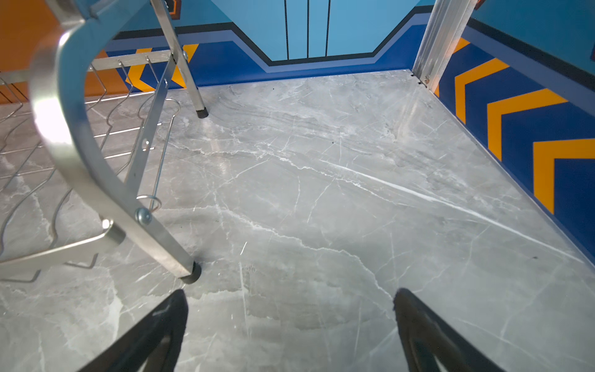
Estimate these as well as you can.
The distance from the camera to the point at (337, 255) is 18 cm.
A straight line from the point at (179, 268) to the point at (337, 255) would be 13 cm long.
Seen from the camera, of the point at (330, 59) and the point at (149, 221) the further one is the point at (330, 59).
